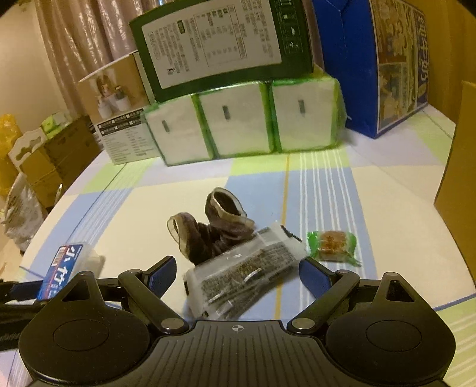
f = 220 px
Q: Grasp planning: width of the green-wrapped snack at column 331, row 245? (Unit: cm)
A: roughly 2.4 cm
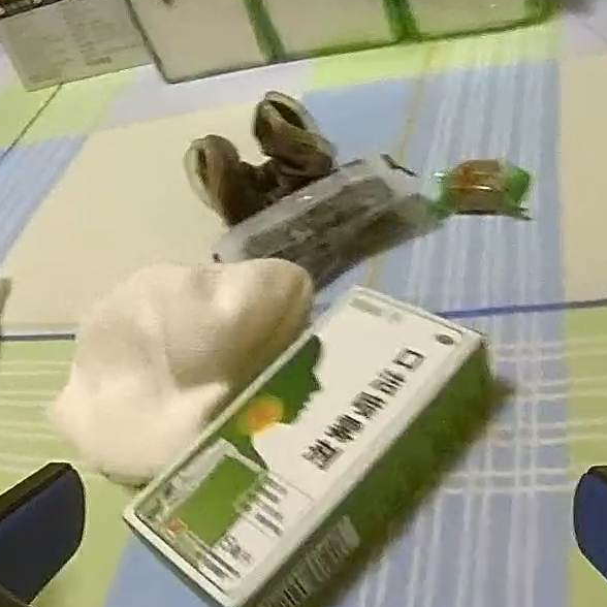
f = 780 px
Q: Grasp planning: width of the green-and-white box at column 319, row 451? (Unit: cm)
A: roughly 6.4 cm
